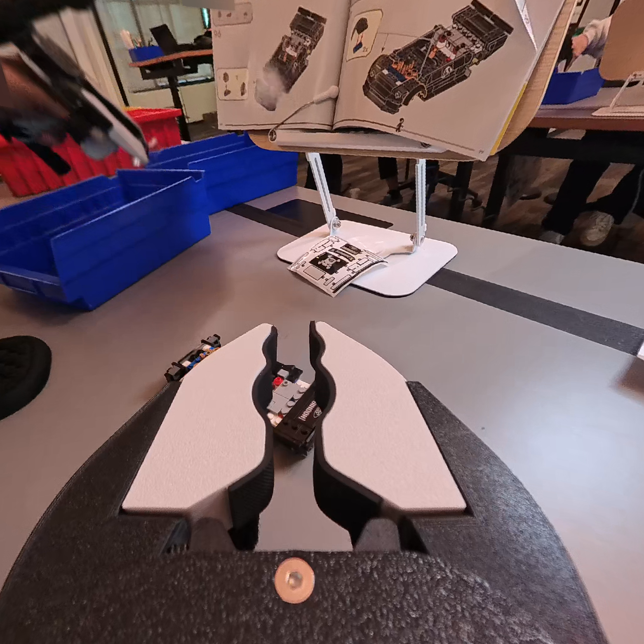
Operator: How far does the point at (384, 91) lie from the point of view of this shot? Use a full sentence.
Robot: From the viewpoint of this photo, the point at (384, 91) is 314 mm away.
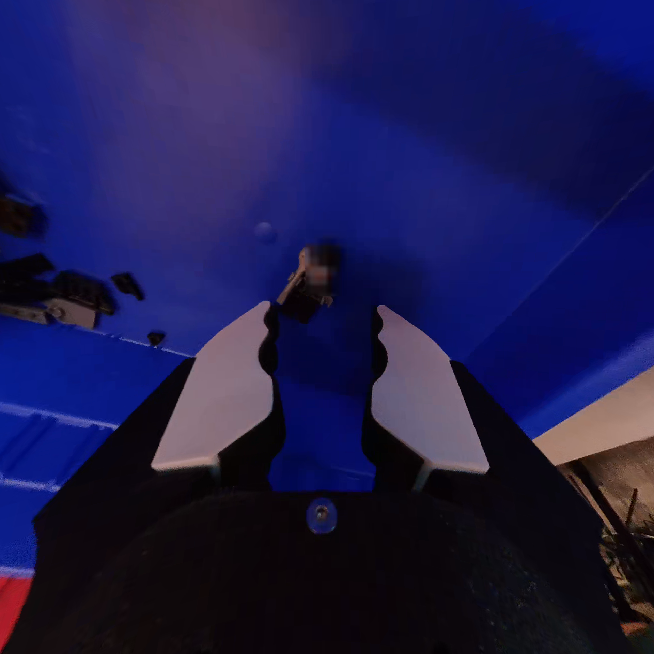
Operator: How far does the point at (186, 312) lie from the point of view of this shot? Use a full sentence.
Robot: From the viewpoint of this photo, the point at (186, 312) is 148 mm away.
